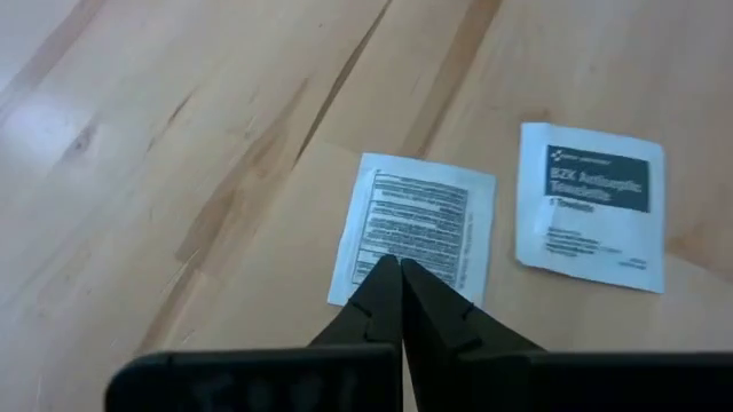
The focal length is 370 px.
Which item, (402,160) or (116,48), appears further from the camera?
(116,48)

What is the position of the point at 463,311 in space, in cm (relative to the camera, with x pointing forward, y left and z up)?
(7.2, -1.8, -2.0)

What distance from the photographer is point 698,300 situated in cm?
12.1

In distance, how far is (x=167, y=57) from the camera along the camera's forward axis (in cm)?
15.8

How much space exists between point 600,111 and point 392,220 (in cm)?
9.2

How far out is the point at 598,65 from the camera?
149mm

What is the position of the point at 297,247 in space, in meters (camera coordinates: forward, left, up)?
(0.132, 0.026, -0.014)

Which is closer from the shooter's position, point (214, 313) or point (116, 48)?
point (214, 313)

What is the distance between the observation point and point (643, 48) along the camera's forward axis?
150 millimetres

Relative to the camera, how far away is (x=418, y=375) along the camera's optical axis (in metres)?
0.08

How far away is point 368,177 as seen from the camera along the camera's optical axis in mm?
137

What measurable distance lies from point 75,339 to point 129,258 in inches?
1.23

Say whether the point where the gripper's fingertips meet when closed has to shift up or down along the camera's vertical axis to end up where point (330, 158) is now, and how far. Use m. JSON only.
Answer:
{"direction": "up", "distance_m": 0.038}

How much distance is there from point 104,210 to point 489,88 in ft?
0.51

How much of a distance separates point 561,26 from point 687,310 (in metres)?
0.12

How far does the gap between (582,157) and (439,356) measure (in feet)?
0.35

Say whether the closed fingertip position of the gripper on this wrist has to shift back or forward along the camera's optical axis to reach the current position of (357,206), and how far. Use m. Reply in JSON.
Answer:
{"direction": "forward", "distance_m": 0.025}

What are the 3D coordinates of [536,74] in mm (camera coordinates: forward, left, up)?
(148, -67, 54)

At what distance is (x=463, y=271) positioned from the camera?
0.416 ft

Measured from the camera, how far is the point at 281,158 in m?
0.14

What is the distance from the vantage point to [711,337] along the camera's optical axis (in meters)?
0.12

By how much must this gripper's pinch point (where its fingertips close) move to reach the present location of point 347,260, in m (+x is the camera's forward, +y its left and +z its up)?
(0.020, 0.018, 0.001)

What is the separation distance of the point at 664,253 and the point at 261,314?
13.9cm

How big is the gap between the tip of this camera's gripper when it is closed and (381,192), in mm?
36
